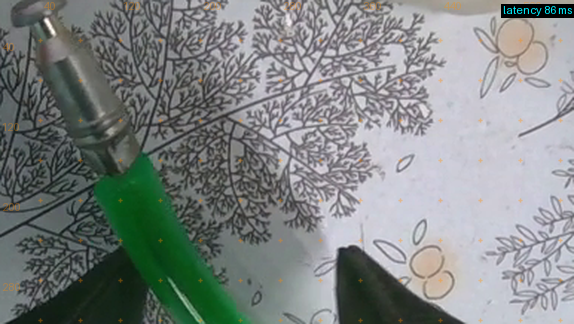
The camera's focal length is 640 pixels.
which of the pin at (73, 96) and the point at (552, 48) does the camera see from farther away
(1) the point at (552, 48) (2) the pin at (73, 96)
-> 1
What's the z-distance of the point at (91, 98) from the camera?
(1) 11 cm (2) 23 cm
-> 1
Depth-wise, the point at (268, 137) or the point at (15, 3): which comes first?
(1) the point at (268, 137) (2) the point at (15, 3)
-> 2
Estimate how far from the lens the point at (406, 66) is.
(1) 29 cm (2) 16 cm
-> 2
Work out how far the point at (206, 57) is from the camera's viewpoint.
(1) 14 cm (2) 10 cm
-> 1
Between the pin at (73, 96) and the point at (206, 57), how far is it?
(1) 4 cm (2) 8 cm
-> 1
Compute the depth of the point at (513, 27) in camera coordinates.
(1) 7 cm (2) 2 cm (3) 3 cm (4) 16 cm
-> 4
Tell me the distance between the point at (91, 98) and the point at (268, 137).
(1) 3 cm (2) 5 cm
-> 2
